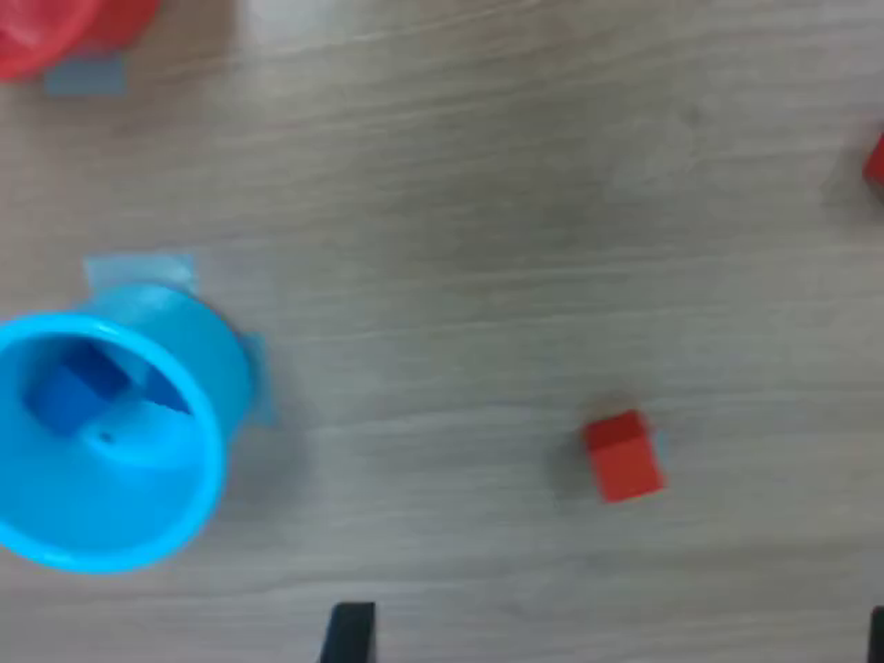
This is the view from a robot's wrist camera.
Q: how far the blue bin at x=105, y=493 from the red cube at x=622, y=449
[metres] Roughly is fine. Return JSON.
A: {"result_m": 0.21}
